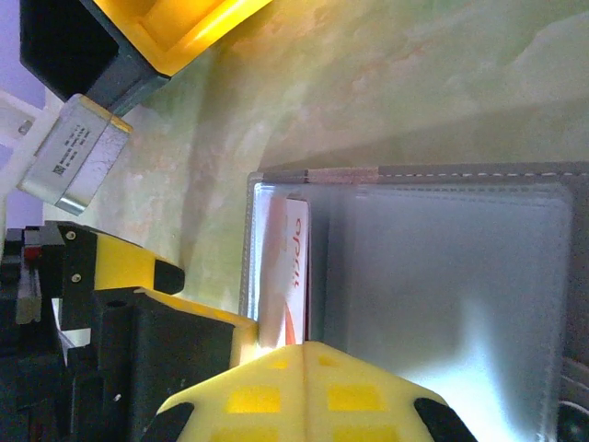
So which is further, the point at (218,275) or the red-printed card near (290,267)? That's the point at (218,275).
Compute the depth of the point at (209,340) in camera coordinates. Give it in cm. Roughly 13.0 centimetres from the viewpoint.
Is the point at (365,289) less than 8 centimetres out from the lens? no
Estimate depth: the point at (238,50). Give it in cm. 19.9 centimetres from the camera.
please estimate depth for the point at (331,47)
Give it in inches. Roughly 6.0 inches from the viewpoint.
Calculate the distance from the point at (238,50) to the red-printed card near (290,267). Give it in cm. 13.4 centimetres or so.
